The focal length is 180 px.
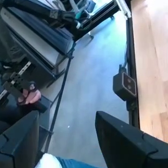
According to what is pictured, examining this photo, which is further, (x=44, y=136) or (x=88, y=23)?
(x=44, y=136)

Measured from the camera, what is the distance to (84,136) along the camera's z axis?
5.639 ft

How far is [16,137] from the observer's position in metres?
0.066

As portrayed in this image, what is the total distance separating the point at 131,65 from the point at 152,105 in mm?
138

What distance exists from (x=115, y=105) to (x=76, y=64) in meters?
1.276

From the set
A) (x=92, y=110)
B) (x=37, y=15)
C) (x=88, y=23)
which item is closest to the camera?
(x=37, y=15)

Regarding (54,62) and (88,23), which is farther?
(54,62)

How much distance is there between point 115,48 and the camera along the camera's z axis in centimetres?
222.3

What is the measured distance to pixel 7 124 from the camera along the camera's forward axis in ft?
1.804

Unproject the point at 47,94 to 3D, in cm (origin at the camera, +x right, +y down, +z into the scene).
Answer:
(-62.0, 18.1, 288.2)

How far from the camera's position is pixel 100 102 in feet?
6.054

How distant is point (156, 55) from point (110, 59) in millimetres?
1751

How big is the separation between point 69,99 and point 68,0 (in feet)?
4.552

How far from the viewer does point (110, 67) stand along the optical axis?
207.3 centimetres

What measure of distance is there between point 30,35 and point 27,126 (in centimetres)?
303.5

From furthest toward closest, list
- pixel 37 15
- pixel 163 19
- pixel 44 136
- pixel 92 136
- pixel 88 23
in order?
pixel 44 136, pixel 92 136, pixel 88 23, pixel 37 15, pixel 163 19

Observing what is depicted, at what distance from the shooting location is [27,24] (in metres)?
2.686

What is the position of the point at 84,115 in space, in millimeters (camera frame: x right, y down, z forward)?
(-1, 340, 1888)

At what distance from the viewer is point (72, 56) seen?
304.3cm

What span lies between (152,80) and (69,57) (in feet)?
9.171

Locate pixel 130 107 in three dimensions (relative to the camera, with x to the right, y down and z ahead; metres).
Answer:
(0.096, 0.050, 0.395)

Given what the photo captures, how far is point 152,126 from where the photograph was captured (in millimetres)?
340

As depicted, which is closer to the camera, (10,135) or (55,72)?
(10,135)
